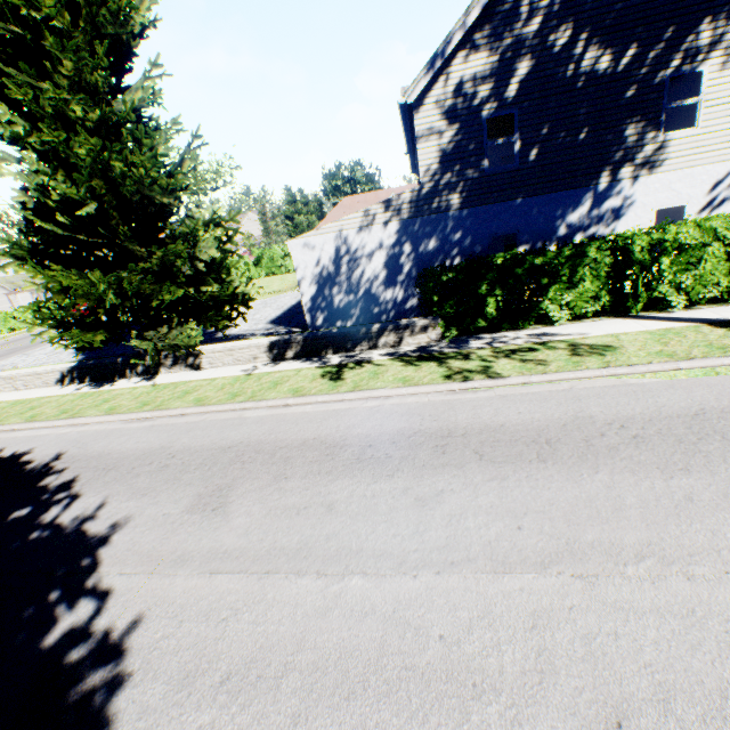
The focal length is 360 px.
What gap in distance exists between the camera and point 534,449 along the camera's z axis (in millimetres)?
5547

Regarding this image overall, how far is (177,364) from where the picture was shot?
39.5 ft

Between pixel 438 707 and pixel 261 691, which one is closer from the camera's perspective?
pixel 438 707

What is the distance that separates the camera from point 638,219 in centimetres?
1177

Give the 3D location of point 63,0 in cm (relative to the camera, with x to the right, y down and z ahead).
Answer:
(-765, -924, 925)

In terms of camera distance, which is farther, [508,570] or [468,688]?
[508,570]

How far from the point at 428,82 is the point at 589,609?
44.0 ft

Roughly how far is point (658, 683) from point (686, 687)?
17 cm

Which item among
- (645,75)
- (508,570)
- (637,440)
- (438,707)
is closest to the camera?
(438,707)

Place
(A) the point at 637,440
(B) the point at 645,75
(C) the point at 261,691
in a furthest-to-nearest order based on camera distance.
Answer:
(B) the point at 645,75
(A) the point at 637,440
(C) the point at 261,691

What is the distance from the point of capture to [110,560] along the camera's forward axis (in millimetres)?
4898

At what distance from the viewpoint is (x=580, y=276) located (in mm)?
9797

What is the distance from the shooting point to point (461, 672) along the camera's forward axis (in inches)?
120

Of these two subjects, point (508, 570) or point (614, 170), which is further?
point (614, 170)

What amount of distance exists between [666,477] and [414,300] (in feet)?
33.1

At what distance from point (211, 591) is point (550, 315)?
388 inches

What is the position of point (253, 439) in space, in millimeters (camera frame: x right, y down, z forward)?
(-2227, 1496, 7309)

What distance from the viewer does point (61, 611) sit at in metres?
4.27

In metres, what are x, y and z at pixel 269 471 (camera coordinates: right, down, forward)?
(-1.61, 1.81, 6.18)

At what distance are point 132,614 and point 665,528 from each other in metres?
5.94

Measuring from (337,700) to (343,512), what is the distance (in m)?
2.12

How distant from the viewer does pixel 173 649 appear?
11.9ft

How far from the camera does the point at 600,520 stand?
419cm
